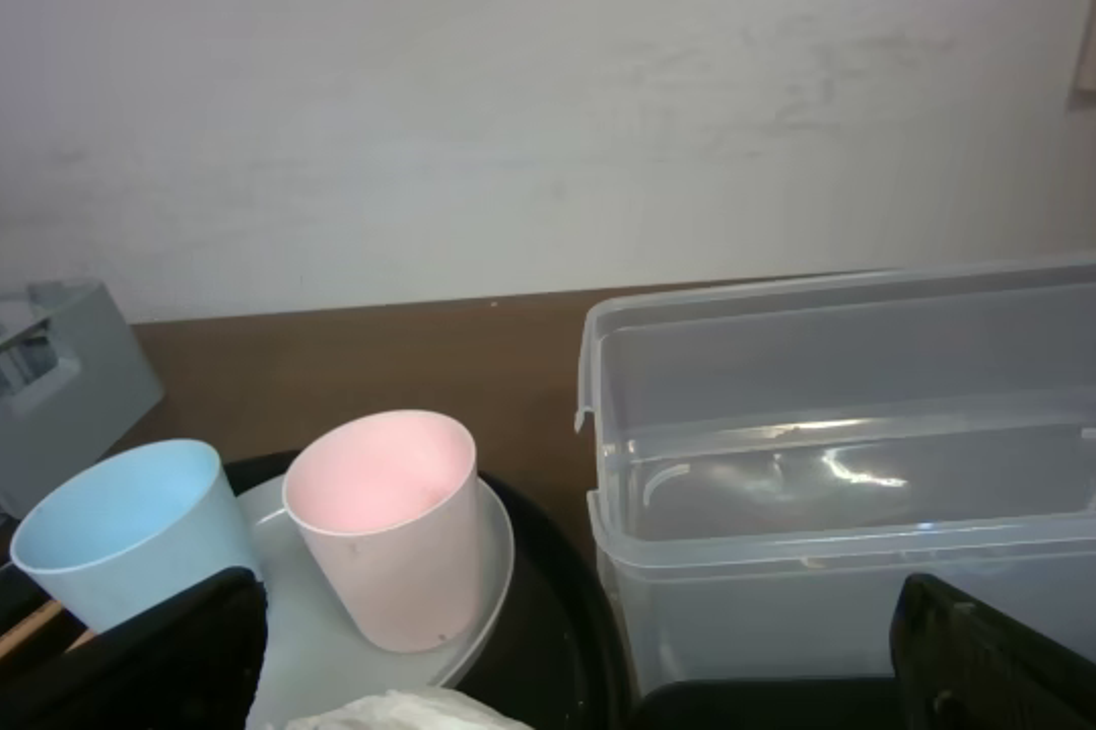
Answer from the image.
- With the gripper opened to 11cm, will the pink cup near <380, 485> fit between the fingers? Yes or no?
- Yes.
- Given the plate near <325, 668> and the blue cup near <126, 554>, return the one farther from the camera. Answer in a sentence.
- Between the plate near <325, 668> and the blue cup near <126, 554>, the one lying at greater depth is the plate.
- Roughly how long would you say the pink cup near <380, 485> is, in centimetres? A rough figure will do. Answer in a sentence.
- In real life, the pink cup near <380, 485> is about 10cm long.
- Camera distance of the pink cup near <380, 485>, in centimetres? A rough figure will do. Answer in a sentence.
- In camera coordinates, the pink cup near <380, 485> has a depth of 30cm.
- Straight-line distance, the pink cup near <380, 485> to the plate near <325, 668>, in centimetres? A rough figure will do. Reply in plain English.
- Straight-line distance, the pink cup near <380, 485> to the plate near <325, 668>: 8cm.
